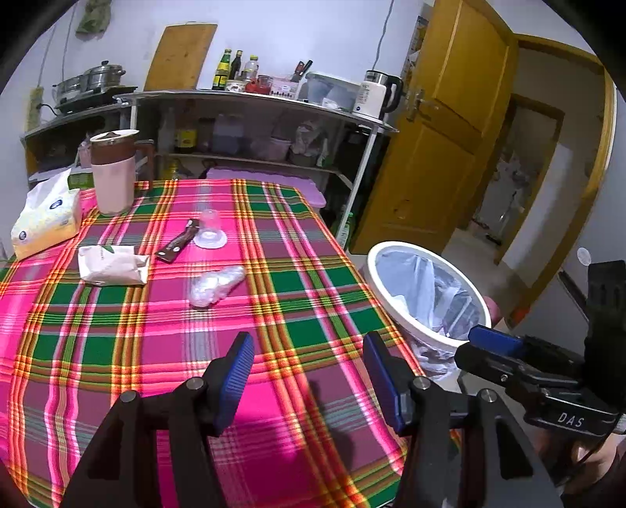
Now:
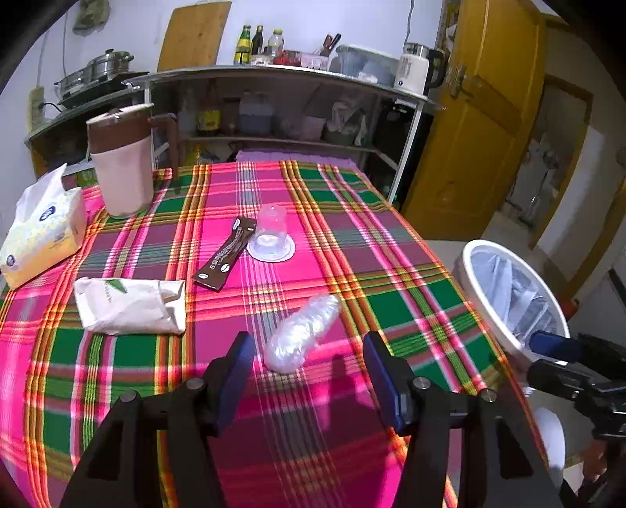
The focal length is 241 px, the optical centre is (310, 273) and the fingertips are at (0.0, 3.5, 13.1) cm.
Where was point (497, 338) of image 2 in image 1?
[389, 312]
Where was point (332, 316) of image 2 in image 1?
[237, 277]
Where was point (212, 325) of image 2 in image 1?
[163, 282]
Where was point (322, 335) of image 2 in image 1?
[227, 287]
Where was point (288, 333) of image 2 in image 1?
[203, 282]
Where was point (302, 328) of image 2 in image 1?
[212, 279]
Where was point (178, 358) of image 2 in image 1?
[138, 299]
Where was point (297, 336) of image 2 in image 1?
[208, 284]
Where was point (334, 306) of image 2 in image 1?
[239, 272]
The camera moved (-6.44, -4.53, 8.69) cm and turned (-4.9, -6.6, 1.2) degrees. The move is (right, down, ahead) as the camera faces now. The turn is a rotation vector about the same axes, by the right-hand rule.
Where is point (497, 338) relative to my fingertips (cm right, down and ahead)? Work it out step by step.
In image 1: (389, 312)
Lens distortion: too large to triangulate
Depth ≈ 18.9 cm
Right of the camera ≈ 19.6 cm
Down from the camera ≈ 6.8 cm
Offset = (right, down, depth) - fingertips = (19.6, 6.8, 18.9) - (0.0, 3.5, 13.1) = (19.6, 3.3, 5.8) cm
Between the fingers? no
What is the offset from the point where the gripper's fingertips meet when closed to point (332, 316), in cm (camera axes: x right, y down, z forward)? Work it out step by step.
In image 1: (237, 277)
Lens distortion: small
Without the rotation = (237, 277) rotated by (4.9, 6.6, -1.2) degrees = (266, 258)
Disparity in x = 266 - 332 = -66 px
Pixels from centre = 266 - 310 = -44 px
Depth = (focal length * move right - pixels from centre * move ahead) / disparity = (241 * (-6.44) - (-44) * 8.69) / (-66) = (-1552.04 - (-382.36)) / (-66) = -1169.68 / (-66) = 17.7 cm
Right of the camera = (x - centre x) * depth / focal length = (332 - 310) * 17.7 / 241 = 1.6 cm
Down from the camera = (y - centre y) * depth / focal length = (316 - 273) * 17.7 / 241 = 3.2 cm
Offset = (right, down, depth) - fingertips = (1.6, 3.2, 17.7) - (0.0, 3.5, 13.1) = (1.6, -0.3, 4.6) cm
Between the fingers? no
